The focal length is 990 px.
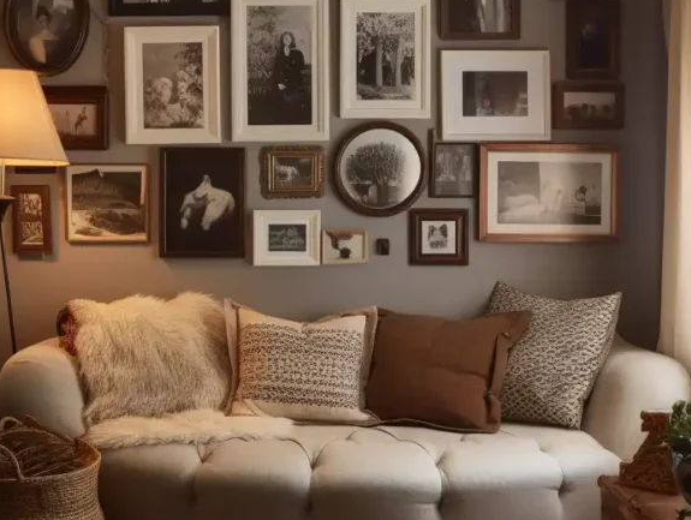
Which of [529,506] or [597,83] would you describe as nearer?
[529,506]

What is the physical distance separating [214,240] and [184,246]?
0.12 metres

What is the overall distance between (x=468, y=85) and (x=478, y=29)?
0.23 metres

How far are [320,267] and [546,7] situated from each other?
1.40 m

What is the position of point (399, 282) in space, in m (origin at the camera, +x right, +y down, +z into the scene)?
(0.22, 0.09, 4.05)

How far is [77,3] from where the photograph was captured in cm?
396

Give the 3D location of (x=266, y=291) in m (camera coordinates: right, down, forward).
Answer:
(-0.32, 0.13, 4.04)

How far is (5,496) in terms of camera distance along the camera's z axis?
2.88m

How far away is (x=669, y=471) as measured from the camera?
253cm

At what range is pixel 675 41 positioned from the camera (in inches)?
143

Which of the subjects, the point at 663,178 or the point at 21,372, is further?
the point at 663,178

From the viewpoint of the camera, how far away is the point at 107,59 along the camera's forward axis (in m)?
3.99

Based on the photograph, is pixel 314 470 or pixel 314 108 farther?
pixel 314 108

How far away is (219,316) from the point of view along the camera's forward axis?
3.78 m

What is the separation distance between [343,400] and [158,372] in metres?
0.66

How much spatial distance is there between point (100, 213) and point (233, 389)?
0.96 metres

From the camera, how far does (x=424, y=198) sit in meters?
4.04

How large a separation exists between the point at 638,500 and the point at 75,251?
2469mm

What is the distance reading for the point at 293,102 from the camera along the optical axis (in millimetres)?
3988

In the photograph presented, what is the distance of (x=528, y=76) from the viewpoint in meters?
4.01

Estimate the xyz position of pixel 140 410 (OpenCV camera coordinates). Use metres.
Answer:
(-0.70, 0.51, 3.39)
